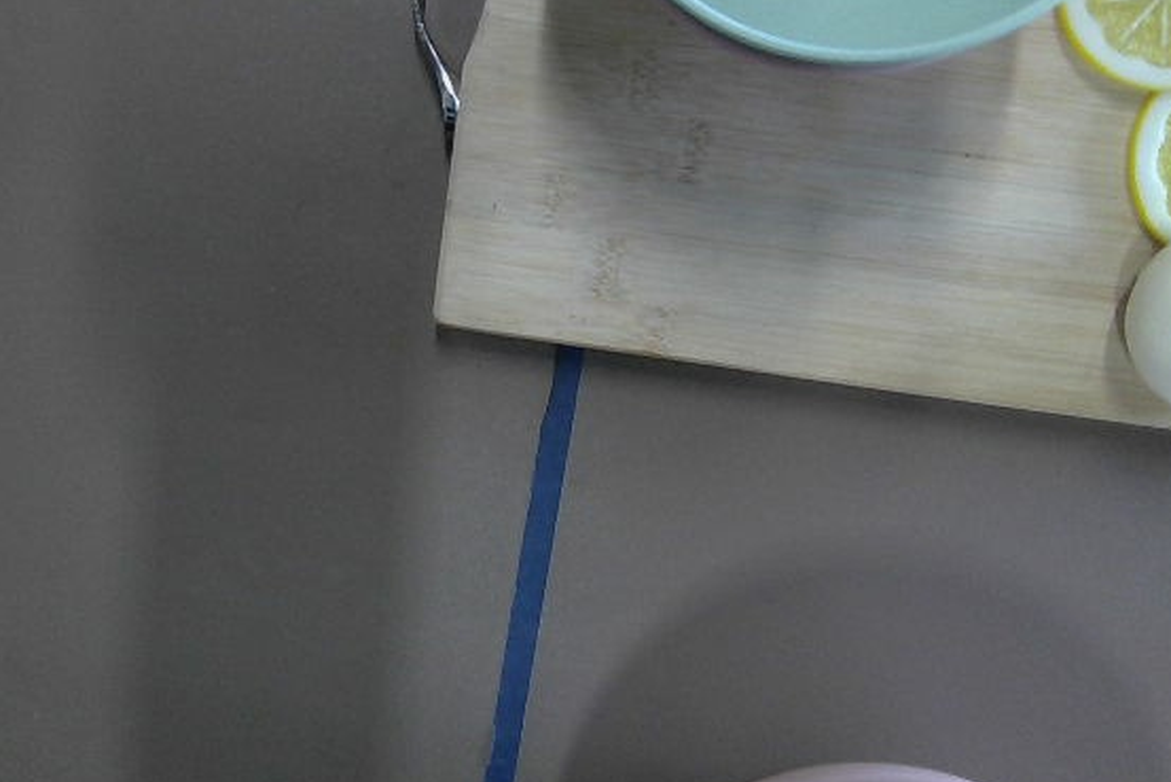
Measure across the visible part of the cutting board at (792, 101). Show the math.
Real size ≈ 19.7 cm
Edges: (469, 55), (1125, 149)
Apparent size = √((1125 - 469)² + (149 - 55)²) = 663 px
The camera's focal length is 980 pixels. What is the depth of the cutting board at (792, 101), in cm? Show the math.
Distance = focal length · real size / apparent size = 980 · 19.7 / 663 = 29.1 cm
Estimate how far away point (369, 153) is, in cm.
31.1
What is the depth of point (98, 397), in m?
0.321
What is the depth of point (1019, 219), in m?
0.292
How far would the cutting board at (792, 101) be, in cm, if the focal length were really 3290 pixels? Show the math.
Distance = focal length · real size / apparent size = 3290 · 19.7 / 663 = 97.8 cm
